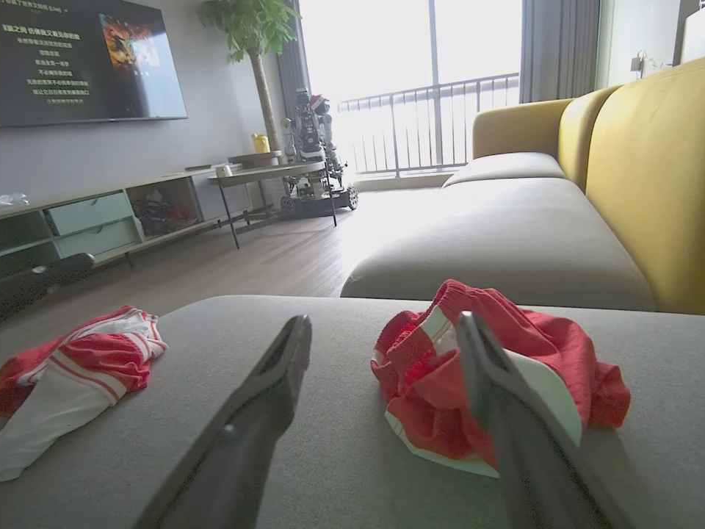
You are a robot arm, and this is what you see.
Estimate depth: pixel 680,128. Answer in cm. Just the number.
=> 50.4
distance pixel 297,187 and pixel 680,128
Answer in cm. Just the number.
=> 290.6
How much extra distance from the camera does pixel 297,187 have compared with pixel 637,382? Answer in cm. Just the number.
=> 292.8
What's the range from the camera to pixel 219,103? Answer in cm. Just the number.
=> 318.3
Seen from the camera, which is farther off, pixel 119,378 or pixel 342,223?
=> pixel 342,223
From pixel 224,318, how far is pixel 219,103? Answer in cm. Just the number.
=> 316.4
